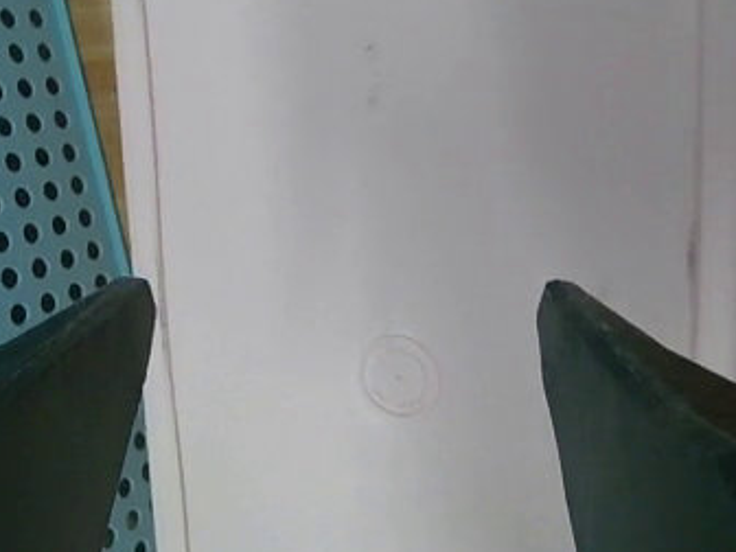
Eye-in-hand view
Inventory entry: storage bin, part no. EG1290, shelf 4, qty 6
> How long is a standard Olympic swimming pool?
An Olympic swimming pool is 50 metres long.
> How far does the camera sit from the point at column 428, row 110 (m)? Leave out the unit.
0.235
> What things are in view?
White panel-like surface, blue perforated plastic, dark gripper fingers, brown surface
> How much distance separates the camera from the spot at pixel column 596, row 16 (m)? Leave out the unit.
0.212
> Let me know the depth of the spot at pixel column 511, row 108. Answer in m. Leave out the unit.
0.226
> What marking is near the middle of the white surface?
It has a faint double ring with a small dot at its centre.
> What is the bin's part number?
EG1290
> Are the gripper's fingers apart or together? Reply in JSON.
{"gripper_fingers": "apart"}
